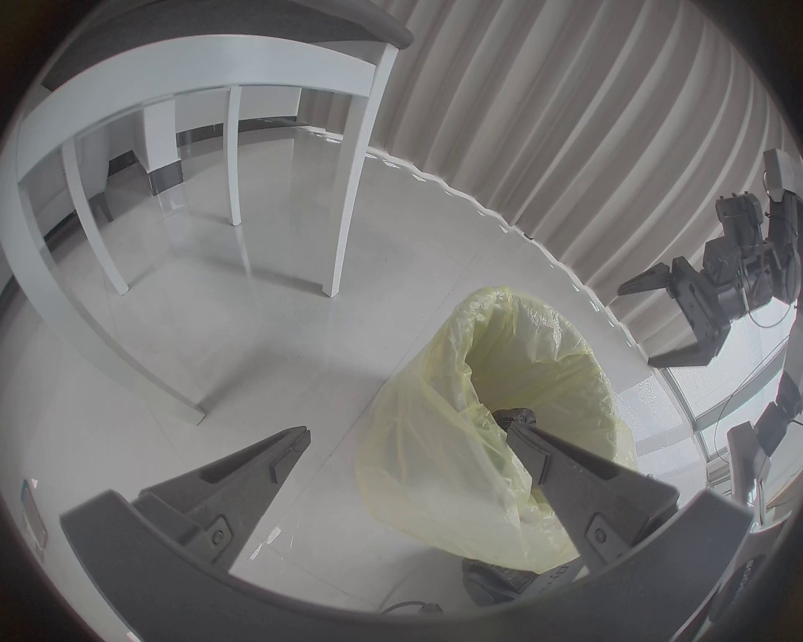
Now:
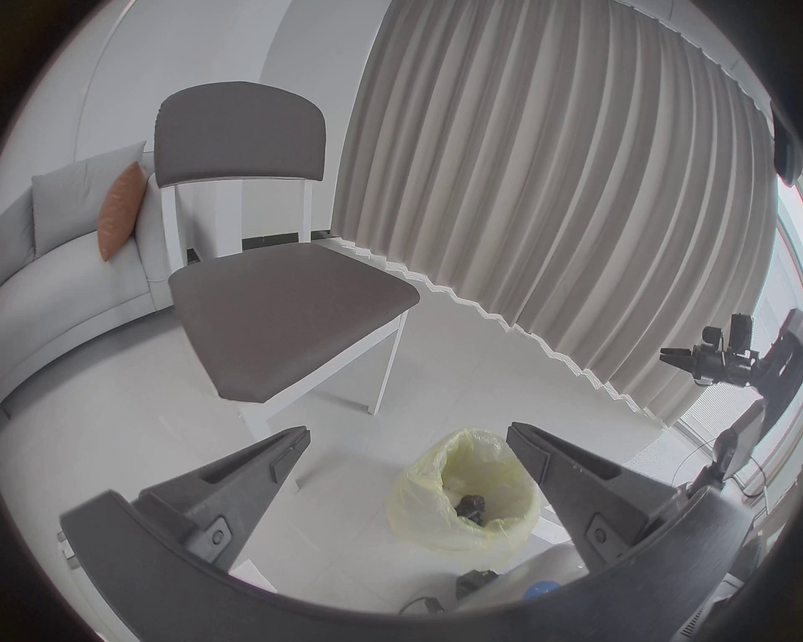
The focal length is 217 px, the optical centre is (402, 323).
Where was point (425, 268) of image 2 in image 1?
[411, 154]
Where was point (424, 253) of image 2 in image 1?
[410, 138]
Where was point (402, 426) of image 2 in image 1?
[374, 314]
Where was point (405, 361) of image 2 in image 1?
[382, 238]
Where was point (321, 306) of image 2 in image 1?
out of view
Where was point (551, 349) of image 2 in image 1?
[554, 257]
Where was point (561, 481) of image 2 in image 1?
on the gripper
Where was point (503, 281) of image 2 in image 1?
[505, 172]
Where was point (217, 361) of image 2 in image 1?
out of view
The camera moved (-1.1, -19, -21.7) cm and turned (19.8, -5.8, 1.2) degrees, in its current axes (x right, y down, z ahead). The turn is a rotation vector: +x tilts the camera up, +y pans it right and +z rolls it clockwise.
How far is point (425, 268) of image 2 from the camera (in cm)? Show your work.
Same point in image 1: (411, 154)
Lens distortion: too large to triangulate
Depth by eye ≈ 169.1 cm
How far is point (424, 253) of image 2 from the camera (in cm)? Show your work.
Same point in image 1: (410, 138)
Lens distortion: too large to triangulate
Depth by eye ≈ 162.9 cm
